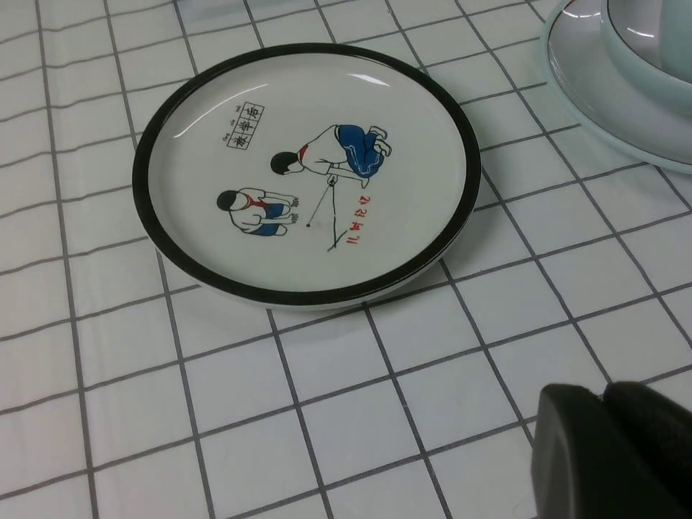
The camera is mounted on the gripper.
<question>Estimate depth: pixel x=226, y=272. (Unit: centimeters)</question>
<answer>33.5</answer>
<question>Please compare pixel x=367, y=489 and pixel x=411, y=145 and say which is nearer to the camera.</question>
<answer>pixel x=367, y=489</answer>
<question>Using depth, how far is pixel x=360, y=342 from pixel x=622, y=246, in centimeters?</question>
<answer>15.3</answer>
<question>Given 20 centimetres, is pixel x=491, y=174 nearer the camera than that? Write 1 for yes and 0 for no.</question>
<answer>0</answer>
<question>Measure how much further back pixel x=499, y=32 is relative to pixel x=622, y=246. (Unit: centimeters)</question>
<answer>9.9</answer>
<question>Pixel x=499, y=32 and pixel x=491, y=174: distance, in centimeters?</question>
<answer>12.9</answer>
